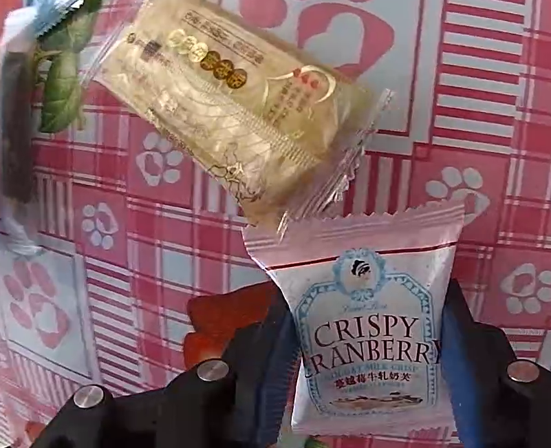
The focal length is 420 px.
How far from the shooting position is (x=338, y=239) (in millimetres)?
109

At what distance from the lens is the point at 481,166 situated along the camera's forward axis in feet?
0.410

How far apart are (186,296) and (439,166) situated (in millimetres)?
108

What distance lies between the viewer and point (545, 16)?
10.6 centimetres

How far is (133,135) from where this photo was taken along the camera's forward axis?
0.513ft

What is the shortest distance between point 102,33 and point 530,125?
0.165 metres

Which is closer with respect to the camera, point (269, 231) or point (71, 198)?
point (269, 231)

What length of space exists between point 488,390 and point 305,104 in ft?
0.320

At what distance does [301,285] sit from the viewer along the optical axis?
11.0cm

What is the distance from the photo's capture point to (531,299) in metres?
0.131

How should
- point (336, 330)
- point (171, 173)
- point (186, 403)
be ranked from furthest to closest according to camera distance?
1. point (171, 173)
2. point (336, 330)
3. point (186, 403)

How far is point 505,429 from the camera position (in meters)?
0.064

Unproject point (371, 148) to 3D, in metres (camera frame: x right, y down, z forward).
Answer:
(0.031, -0.024, 0.133)

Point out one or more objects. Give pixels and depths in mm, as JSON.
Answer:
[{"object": "pink-white Crispy Cranberry packet", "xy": [368, 330], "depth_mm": 108}, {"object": "yellow cake packet", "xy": [234, 103], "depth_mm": 135}]

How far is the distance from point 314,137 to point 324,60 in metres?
0.026

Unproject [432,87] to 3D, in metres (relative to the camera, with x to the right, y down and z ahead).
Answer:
(0.049, -0.044, 0.123)

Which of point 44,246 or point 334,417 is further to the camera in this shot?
point 44,246

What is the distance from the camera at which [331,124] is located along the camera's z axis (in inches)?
5.16
